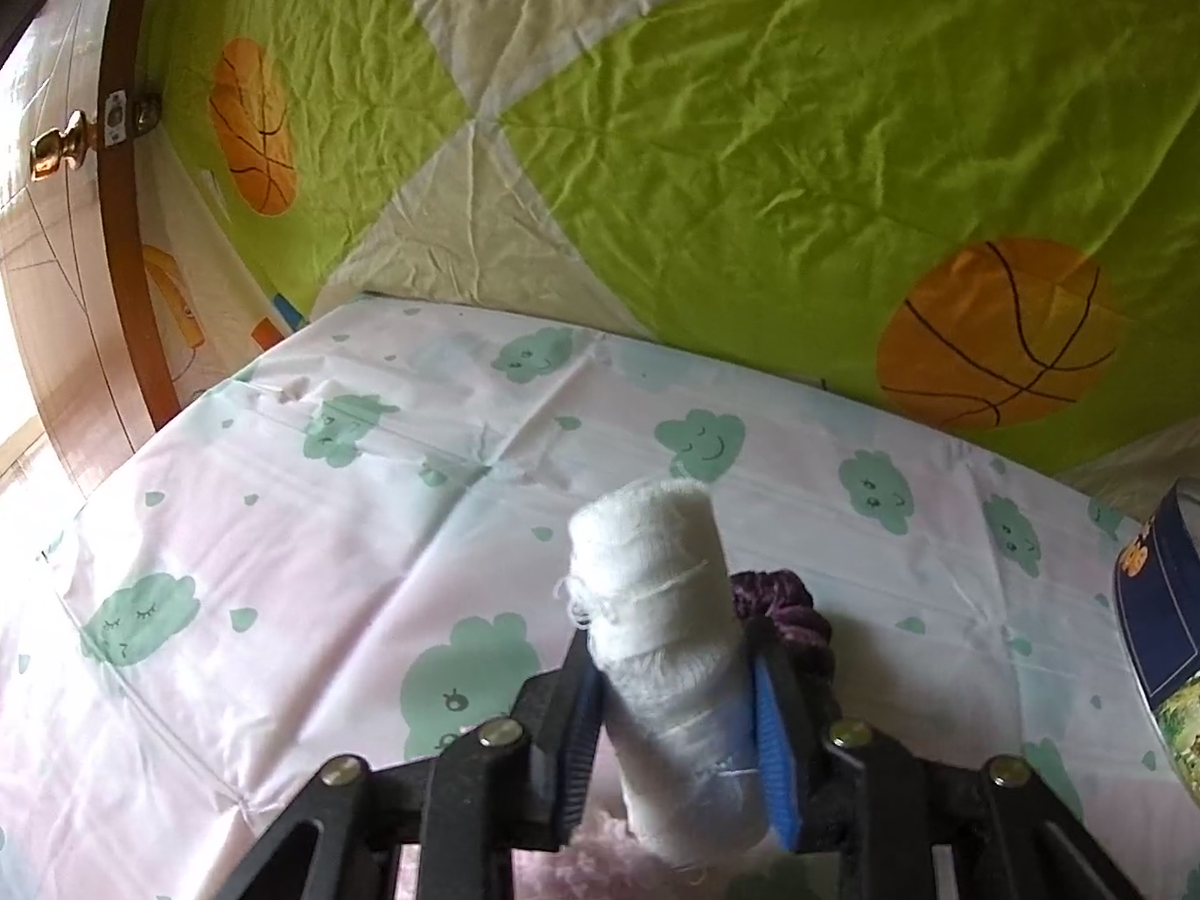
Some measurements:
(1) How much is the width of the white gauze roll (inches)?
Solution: 1.0 inches
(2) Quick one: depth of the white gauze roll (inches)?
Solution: 3.8 inches
